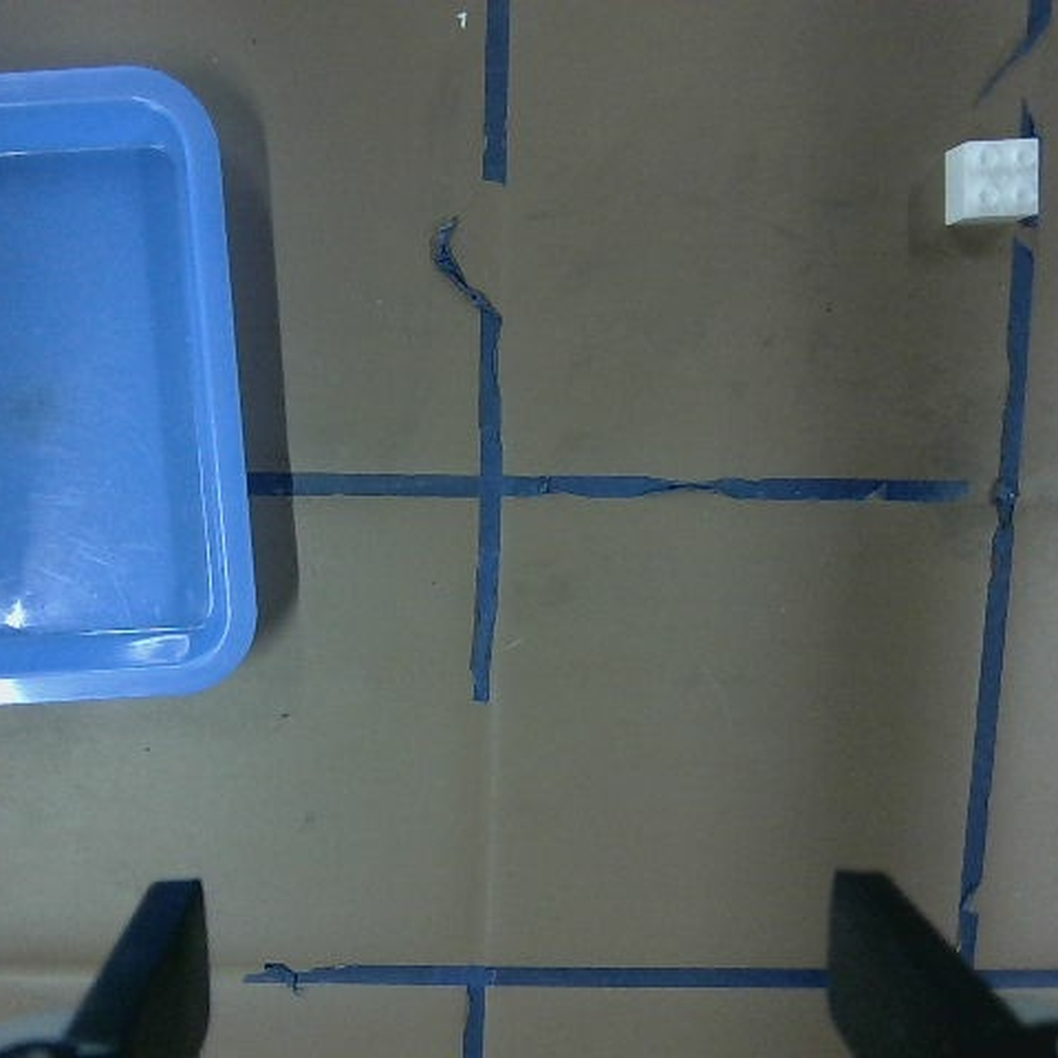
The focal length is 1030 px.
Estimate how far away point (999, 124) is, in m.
0.450
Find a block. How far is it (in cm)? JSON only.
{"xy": [992, 175], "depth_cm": 43.3}
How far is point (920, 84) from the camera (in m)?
0.448
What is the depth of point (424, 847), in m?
0.489
